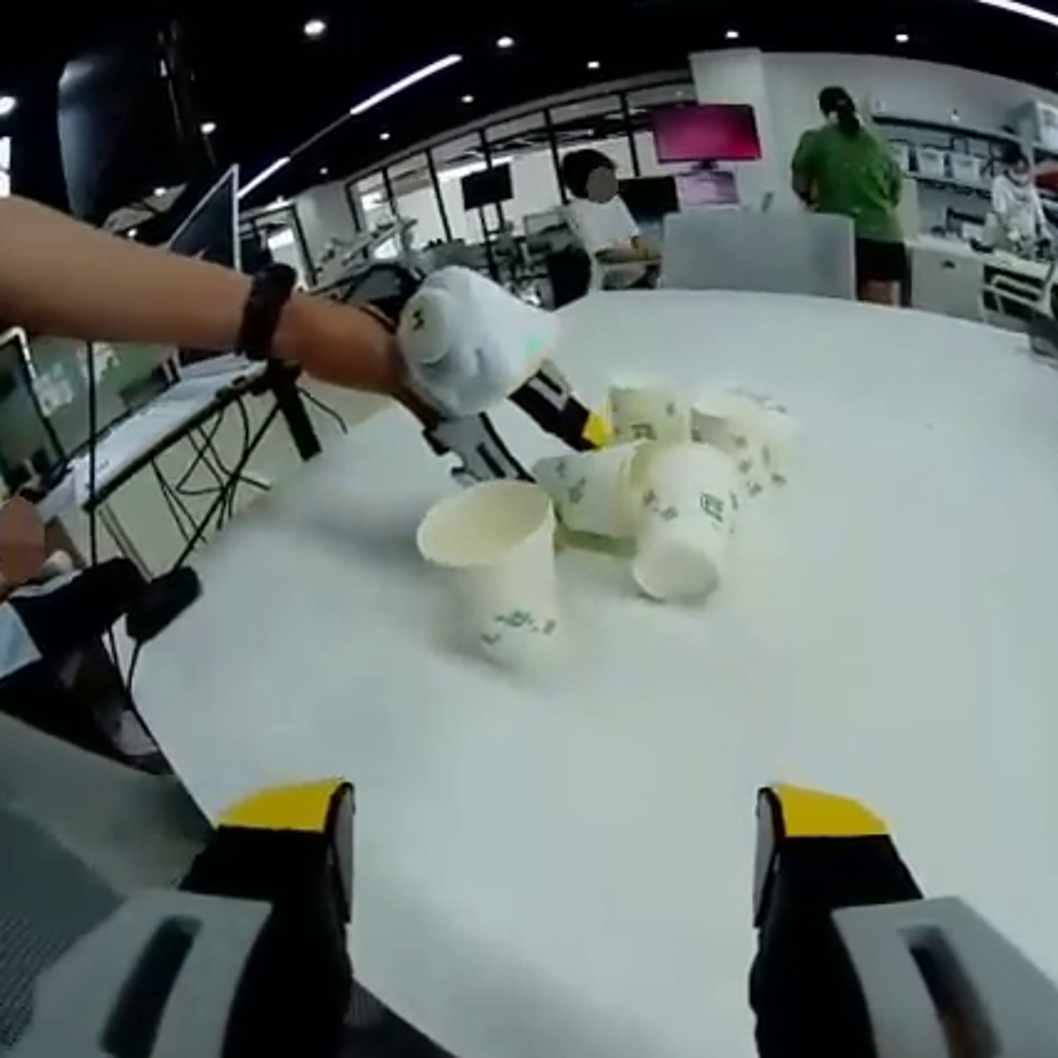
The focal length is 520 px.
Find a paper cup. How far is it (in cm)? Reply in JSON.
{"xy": [490, 532], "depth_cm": 28.5}
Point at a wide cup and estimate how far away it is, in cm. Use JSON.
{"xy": [728, 420], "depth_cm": 32.7}
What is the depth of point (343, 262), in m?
4.253
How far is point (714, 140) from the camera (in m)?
2.084
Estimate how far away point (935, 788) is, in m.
0.177
